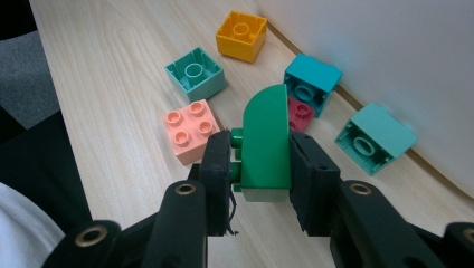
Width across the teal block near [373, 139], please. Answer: 30 mm
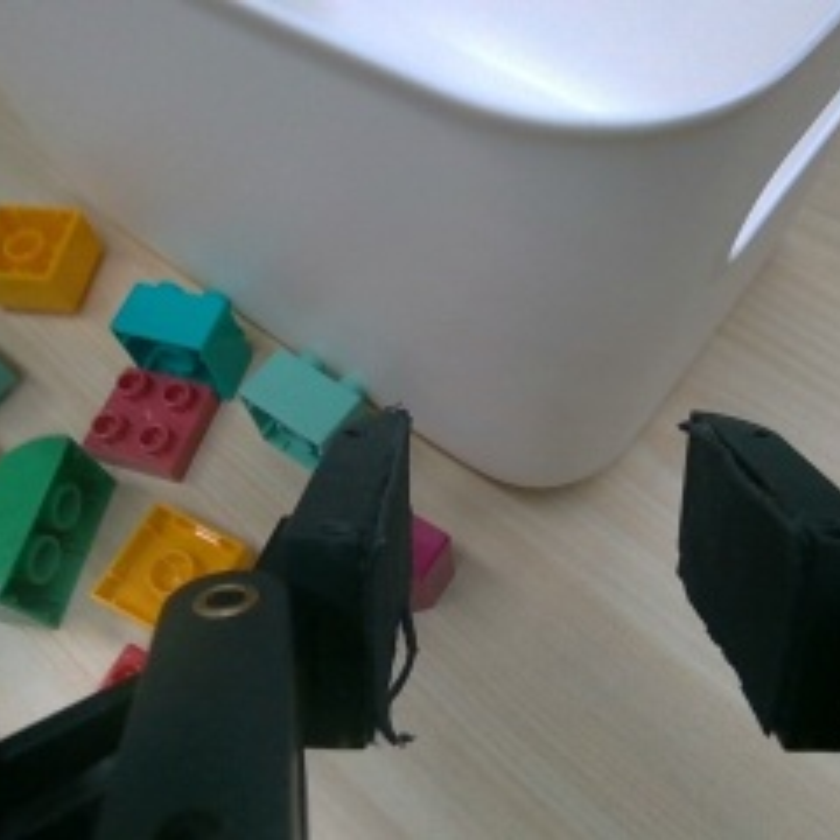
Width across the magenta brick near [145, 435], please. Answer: 33 mm
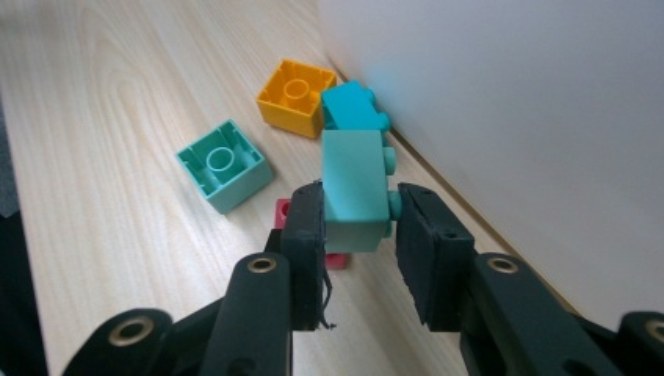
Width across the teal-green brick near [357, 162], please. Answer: 16 mm
